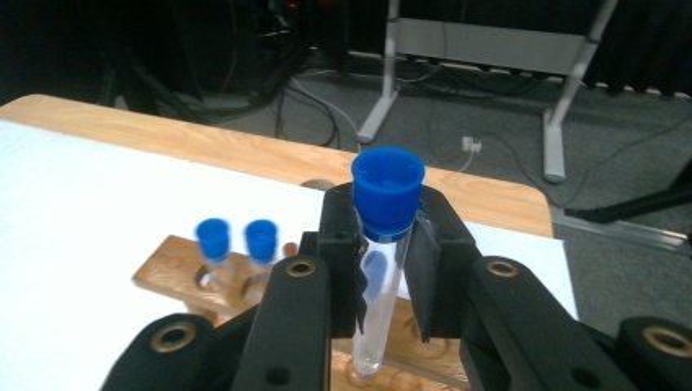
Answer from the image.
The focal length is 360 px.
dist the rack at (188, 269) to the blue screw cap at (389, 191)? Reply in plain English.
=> In the real scene, the rack at (188, 269) and the blue screw cap at (389, 191) are separated by 0.18 m, point to point.
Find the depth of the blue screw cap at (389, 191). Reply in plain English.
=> In camera coordinates, the blue screw cap at (389, 191) has a depth of 0.07 m.
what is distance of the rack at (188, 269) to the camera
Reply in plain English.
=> The rack at (188, 269) sits 0.21 m from the camera.
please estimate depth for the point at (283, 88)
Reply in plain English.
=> The z-distance from the camera to the point at (283, 88) is 1.90 m.
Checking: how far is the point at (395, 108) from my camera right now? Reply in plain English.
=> The point at (395, 108) sits 1.73 m from the camera.
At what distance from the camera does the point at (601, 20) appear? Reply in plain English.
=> The point at (601, 20) sits 1.24 m from the camera.
